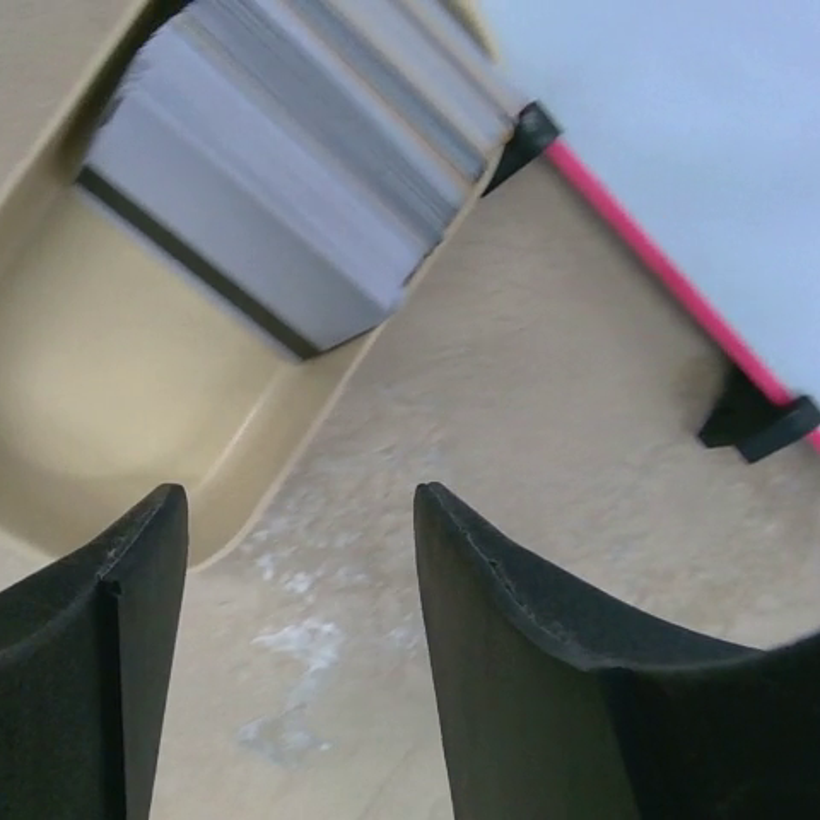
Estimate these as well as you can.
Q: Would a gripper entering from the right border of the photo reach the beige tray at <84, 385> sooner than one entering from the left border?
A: No.
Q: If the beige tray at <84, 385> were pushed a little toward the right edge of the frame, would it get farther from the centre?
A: No.
